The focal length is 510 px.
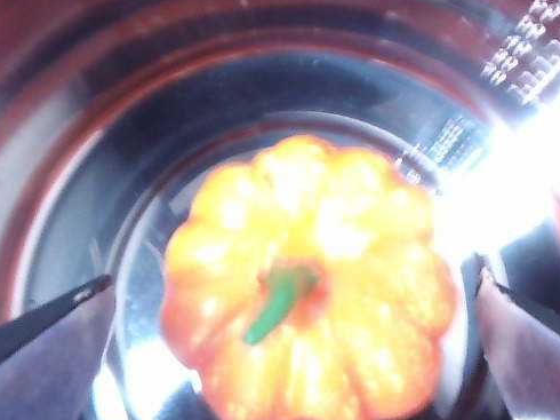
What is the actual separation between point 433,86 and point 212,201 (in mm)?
102

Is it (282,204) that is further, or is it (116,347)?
(116,347)

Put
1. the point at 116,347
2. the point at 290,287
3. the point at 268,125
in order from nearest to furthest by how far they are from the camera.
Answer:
the point at 290,287 → the point at 116,347 → the point at 268,125

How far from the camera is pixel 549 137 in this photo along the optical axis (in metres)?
0.164

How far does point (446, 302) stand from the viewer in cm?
11.9

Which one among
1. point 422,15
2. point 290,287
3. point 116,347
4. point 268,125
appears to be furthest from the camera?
point 268,125

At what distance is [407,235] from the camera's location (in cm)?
12.0

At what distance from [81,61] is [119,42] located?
0.013 metres

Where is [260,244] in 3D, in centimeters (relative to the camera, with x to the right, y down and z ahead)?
(-0.5, 0.8, 11.8)

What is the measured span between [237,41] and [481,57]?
8.3 centimetres

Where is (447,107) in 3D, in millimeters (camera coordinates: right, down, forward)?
(61, -38, 185)

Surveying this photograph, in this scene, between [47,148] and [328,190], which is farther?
[47,148]

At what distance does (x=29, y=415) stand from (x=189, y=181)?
0.380 ft

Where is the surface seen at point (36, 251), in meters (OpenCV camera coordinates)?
(-0.082, 0.014, 0.178)

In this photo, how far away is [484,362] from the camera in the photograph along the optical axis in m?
0.177

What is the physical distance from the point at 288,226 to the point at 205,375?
0.126 feet

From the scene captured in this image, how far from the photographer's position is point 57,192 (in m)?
0.181

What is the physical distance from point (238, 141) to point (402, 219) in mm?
99

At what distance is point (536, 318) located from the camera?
4.15 inches

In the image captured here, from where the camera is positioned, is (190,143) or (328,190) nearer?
(328,190)

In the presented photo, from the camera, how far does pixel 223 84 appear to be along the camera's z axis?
0.192 meters

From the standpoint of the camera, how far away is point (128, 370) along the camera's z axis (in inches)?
7.03

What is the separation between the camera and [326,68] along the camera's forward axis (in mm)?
190
